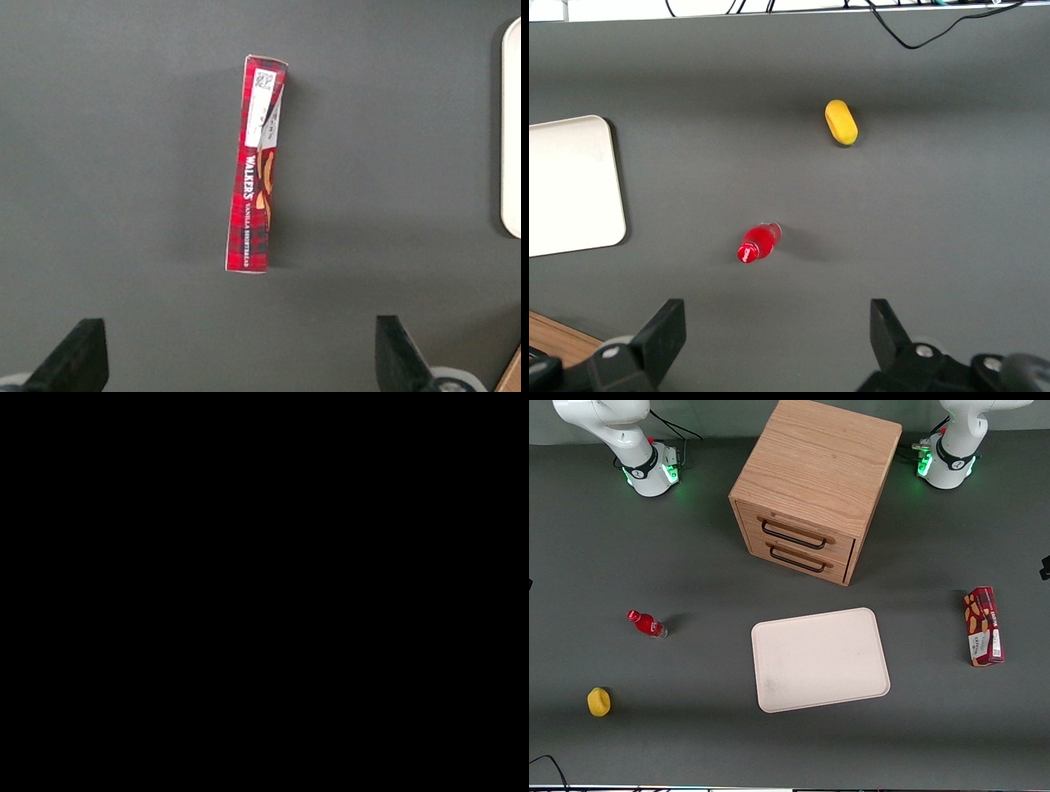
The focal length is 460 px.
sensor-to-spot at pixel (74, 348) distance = 5.1 inches.
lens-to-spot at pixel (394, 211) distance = 21.4 inches.
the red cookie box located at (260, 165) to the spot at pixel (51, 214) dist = 10.6 inches.
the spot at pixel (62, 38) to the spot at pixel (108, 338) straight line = 14.0 inches.
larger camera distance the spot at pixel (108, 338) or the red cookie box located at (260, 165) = The spot at pixel (108, 338).
